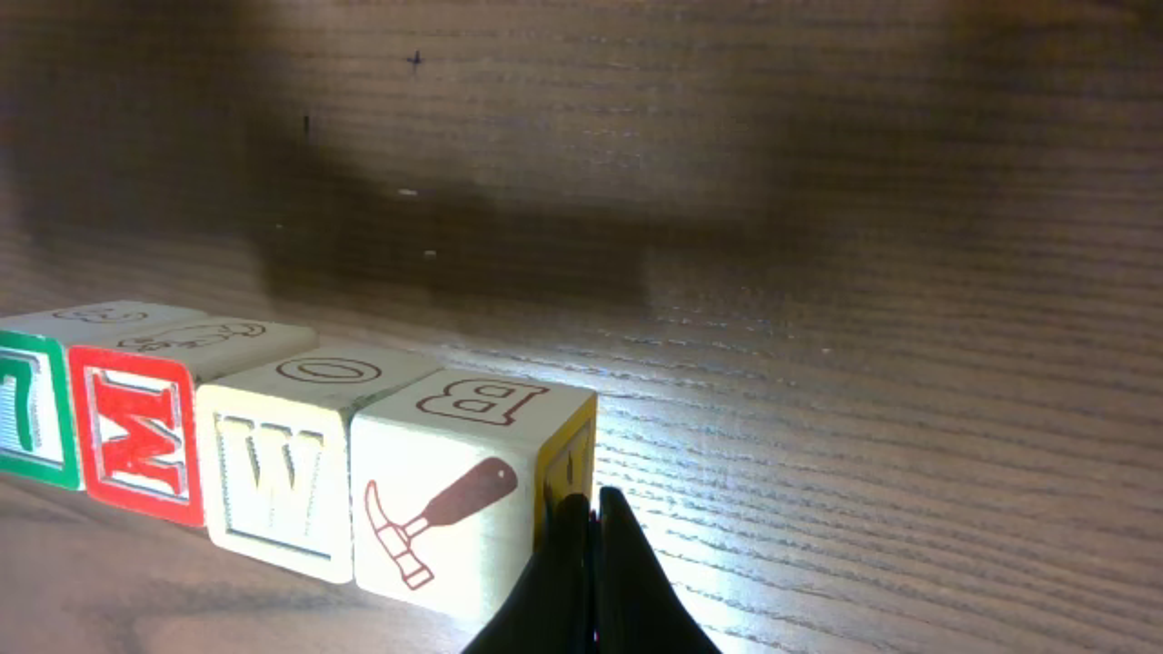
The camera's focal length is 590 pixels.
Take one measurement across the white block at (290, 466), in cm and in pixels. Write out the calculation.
Actual size: about 4.1 cm
Opposite edges: (262, 558), (328, 347)
Size in the image = sqrt((328 - 262)^2 + (558 - 347)^2) = 221 px
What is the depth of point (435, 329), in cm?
16.6
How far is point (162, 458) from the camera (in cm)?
10.5
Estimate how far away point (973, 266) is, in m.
0.133
